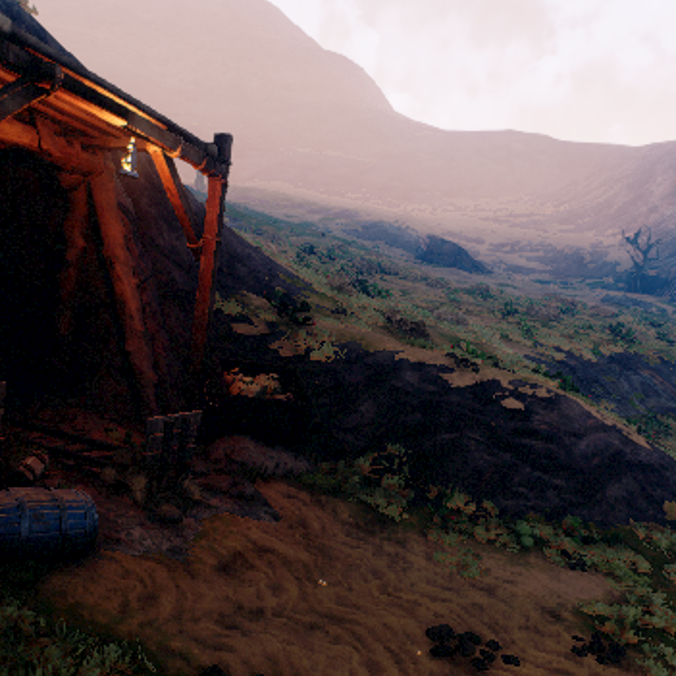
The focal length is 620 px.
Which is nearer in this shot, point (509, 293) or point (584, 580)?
point (584, 580)

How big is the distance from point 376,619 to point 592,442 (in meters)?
7.25

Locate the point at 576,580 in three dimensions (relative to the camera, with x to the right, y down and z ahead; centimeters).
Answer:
(308, 317, 798)

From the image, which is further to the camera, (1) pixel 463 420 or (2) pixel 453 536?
(1) pixel 463 420

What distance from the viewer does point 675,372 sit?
23627mm

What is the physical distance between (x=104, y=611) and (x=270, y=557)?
85.4 inches

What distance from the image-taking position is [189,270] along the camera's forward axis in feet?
42.0

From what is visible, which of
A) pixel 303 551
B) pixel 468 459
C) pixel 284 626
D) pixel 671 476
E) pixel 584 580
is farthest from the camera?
pixel 671 476

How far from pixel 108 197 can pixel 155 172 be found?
134 inches

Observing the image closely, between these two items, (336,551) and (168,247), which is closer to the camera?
(336,551)

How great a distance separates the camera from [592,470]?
1108 cm

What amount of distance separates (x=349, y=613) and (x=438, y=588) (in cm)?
144

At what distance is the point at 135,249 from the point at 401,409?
5454 millimetres

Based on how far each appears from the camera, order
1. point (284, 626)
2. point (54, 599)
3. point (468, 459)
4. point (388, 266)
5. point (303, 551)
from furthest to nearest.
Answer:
1. point (388, 266)
2. point (468, 459)
3. point (303, 551)
4. point (284, 626)
5. point (54, 599)

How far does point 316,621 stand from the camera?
5.48 meters

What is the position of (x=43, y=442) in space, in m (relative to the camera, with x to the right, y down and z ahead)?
(-3.98, 1.40, 7.96)

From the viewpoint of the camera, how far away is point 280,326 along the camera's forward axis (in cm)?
1264

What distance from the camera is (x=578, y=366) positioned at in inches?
860

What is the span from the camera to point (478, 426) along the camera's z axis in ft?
35.7

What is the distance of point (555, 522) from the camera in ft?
32.5

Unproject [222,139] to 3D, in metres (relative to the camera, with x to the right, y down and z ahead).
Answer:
(-1.79, -2.99, 9.59)

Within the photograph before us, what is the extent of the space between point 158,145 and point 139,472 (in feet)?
14.1

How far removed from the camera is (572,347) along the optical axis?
22927mm
